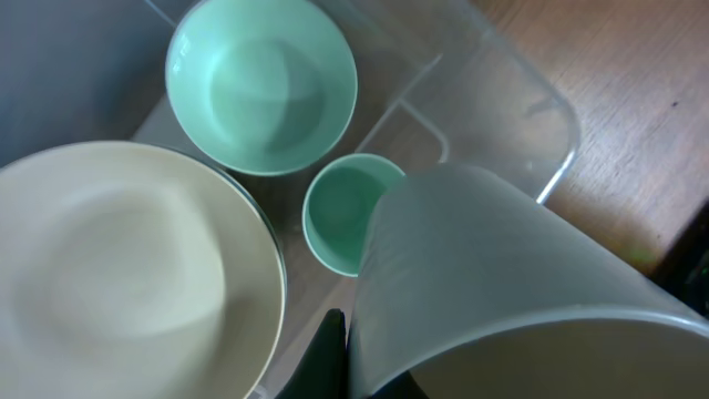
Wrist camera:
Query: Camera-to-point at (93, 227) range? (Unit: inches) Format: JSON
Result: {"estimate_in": 10.2}
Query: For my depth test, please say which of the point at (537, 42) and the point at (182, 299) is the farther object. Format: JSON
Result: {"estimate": "point at (537, 42)"}
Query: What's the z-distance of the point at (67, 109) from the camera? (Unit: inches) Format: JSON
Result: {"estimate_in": 10.6}
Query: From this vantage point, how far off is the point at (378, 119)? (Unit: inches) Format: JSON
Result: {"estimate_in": 12.5}
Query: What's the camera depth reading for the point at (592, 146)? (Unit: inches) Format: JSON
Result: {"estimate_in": 14.2}
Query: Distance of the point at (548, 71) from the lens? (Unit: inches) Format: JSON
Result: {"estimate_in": 13.6}
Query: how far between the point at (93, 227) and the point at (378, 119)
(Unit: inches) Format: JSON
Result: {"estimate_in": 9.3}
